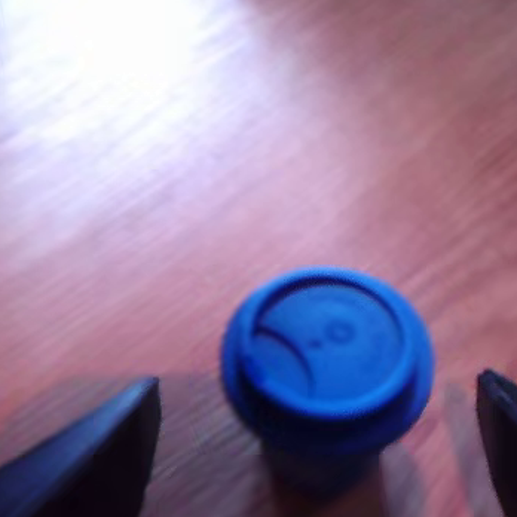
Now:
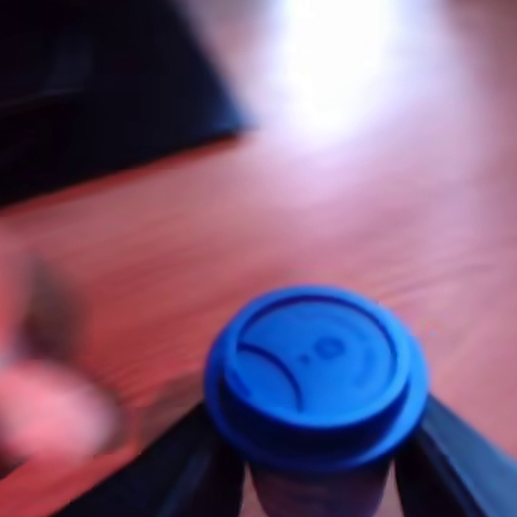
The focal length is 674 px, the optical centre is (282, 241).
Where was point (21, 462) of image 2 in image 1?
out of view
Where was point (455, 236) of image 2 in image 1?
hidden
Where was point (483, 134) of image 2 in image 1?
[346, 151]
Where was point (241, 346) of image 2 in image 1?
moved
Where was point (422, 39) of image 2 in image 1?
[212, 24]
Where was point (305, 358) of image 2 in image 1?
moved
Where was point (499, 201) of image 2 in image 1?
[407, 265]
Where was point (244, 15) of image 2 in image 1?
out of view
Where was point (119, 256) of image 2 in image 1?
out of view
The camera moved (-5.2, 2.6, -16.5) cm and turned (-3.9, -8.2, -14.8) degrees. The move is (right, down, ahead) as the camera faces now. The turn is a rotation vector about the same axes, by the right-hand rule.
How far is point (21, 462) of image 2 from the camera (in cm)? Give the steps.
In image 1: out of view, so can't triangulate
Depth by eye ≈ 25.3 cm
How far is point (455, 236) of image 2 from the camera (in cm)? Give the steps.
In image 1: hidden, so can't triangulate
Depth by eye ≈ 32.3 cm
